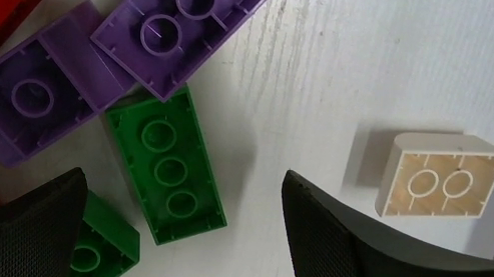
Question: If I crop a thin strip at a time from the right side, which of the green brick at pixel [159, 139] or the small tan plastic brick at pixel [440, 174] stays in the picture longer?
Answer: the green brick

Question: Would a small leftward shift of the gripper, as seen by the wrist camera, take it away from or toward the small tan plastic brick at pixel [440, 174]?
Answer: away from

